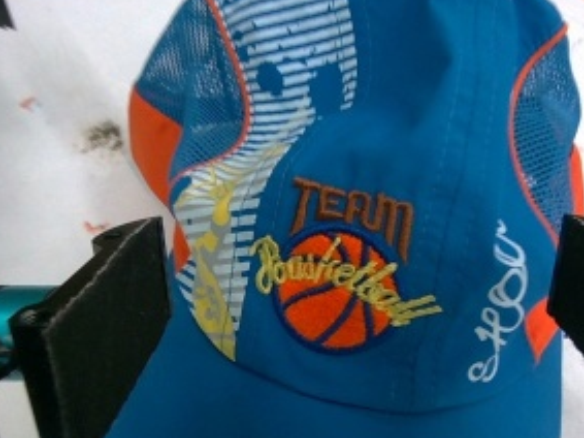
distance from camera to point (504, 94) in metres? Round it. 0.11 metres
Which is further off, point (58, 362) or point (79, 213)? point (79, 213)
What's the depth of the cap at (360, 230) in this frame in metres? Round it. 0.11 metres
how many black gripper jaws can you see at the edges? Two
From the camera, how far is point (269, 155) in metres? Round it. 0.12 metres
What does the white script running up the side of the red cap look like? The cap is actually blue, and the white script on its side looks like stylised handwriting.
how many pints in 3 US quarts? 6 pints
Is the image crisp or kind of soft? It's a bit soft and grainy, though the larger shapes are still clear.
